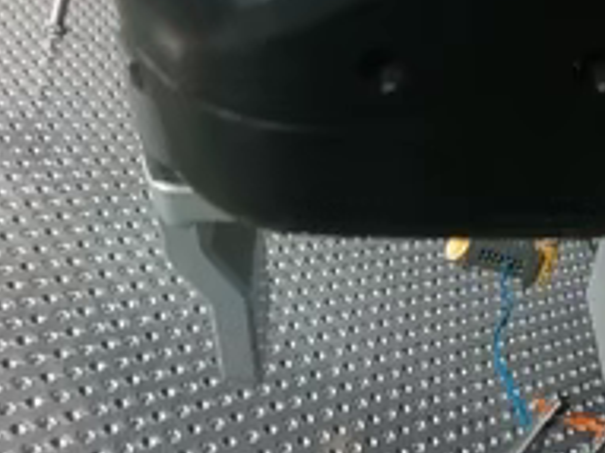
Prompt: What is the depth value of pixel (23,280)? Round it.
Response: 22 inches

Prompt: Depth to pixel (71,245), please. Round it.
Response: 24 inches

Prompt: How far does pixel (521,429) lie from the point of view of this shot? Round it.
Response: 24 inches

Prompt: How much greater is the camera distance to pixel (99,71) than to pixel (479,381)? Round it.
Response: 6 inches

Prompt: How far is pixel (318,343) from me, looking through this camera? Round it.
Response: 24 inches

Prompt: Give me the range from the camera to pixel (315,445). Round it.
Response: 21 inches

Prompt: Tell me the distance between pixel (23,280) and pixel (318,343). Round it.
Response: 7 inches

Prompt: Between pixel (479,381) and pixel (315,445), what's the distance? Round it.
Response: 6 inches

